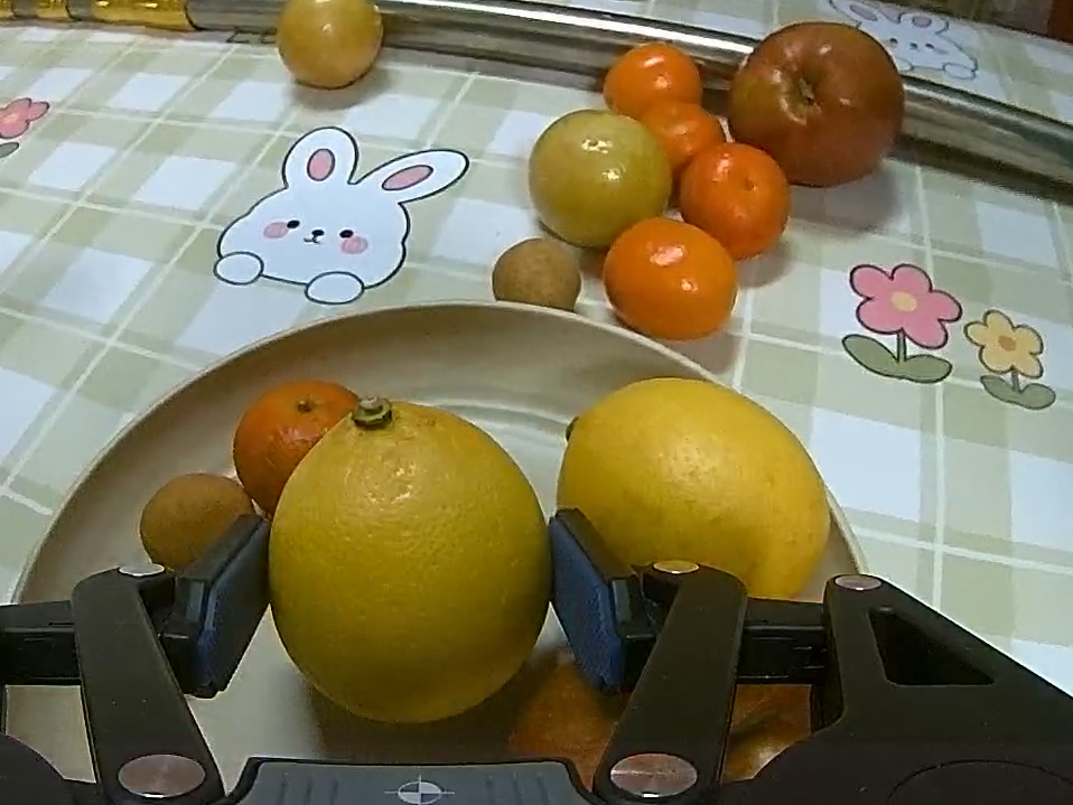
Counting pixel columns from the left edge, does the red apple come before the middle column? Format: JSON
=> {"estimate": "no"}
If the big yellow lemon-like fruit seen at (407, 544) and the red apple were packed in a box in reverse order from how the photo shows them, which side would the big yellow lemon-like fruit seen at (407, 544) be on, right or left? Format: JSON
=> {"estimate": "right"}
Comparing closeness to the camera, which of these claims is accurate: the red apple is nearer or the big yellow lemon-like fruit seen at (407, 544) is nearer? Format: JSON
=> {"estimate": "the big yellow lemon-like fruit is nearer"}
